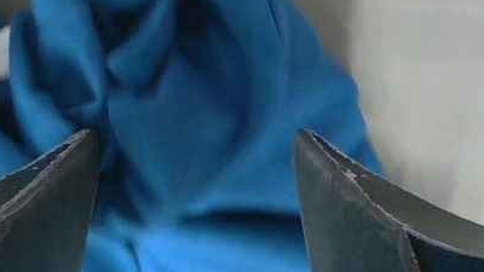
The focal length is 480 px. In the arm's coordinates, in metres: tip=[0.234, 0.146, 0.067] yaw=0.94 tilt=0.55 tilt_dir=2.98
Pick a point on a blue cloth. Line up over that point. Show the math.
Blue cloth: pixel (167, 44)
Spot straight below the gripper: (202, 120)
Offset right in the image ≈ -0.014 m
Offset up in the image ≈ 0.023 m
Image right, in the arm's axes = (cos(yaw), sin(yaw)) = (cos(0.94), sin(0.94)) = (0.590, 0.808)
Image up, in the arm's axes = (-sin(yaw), cos(yaw)) = (-0.808, 0.590)
Move = offset right · image right + offset up · image up = -0.014 · (0.590, 0.808) + 0.023 · (-0.808, 0.590) = (-0.027, 0.002) m
Target = tip + move = (0.234, 0.146) + (-0.027, 0.002) = (0.207, 0.148) m
Distance to move = √((-0.027)² + 0.002²) = 0.027 m
Already lined up (within 0.02 m)? 0.027 ≥ 0.02, so no
